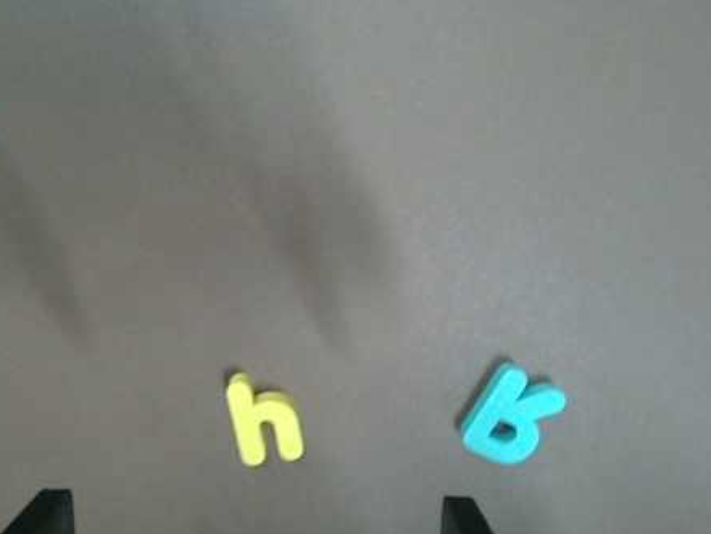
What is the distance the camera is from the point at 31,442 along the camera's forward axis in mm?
230

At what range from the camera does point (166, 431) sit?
231mm

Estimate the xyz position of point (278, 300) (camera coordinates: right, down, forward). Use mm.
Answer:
(-28, 12, 223)

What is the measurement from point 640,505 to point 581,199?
0.122 meters

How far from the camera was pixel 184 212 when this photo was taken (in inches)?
8.44

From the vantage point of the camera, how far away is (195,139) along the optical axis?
8.25 inches

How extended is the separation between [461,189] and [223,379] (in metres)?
0.109

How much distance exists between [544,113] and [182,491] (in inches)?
7.51

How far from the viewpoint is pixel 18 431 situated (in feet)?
0.751

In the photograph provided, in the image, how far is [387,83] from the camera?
0.209 m

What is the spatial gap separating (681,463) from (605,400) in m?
0.040

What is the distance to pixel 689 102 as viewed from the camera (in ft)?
0.705

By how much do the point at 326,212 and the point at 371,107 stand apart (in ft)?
0.124

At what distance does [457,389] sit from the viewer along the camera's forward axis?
9.15 inches

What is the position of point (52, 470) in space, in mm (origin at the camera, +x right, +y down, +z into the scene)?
(-119, 80, 233)

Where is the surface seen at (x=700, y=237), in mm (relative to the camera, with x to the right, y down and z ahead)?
(117, -10, 224)

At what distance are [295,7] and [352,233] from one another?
0.076 meters

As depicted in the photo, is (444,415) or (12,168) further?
(444,415)

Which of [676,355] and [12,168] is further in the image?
[676,355]

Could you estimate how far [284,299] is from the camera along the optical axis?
22.3 centimetres
